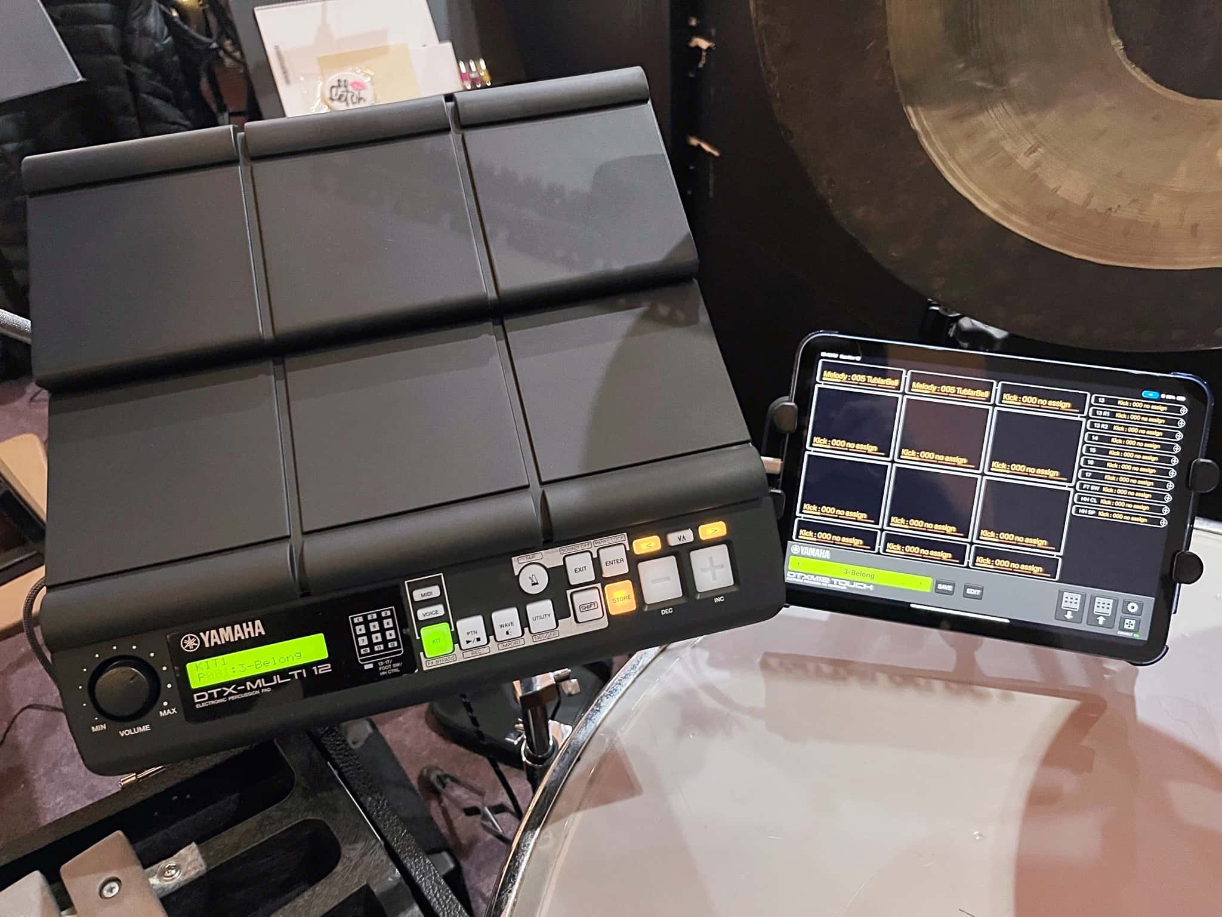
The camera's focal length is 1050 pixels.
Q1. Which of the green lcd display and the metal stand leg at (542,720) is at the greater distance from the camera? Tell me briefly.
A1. the metal stand leg

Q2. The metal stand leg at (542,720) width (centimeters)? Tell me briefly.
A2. The metal stand leg at (542,720): about 3.0 cm.

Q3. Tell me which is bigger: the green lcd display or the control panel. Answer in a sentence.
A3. The control panel is bigger in reality.

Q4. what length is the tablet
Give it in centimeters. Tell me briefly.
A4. Approximately 23.3 cm.

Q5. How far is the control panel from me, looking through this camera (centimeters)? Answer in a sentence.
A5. It's about 50.6 cm away.

